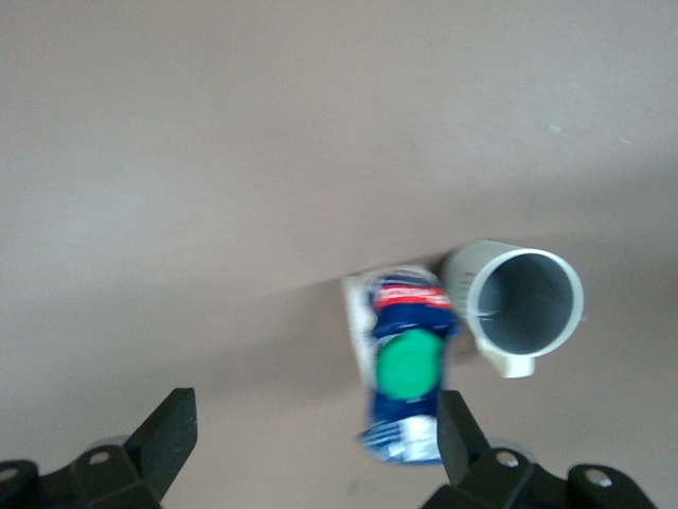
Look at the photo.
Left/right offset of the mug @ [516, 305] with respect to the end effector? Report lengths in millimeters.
About 172 mm to the right, I think.
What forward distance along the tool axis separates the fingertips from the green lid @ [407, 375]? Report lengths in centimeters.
Approximately 4.4 cm.
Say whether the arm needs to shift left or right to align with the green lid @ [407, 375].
From what I can see, right.
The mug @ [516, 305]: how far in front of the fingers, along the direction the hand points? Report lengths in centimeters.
Roughly 21.7 cm ahead of the tips.
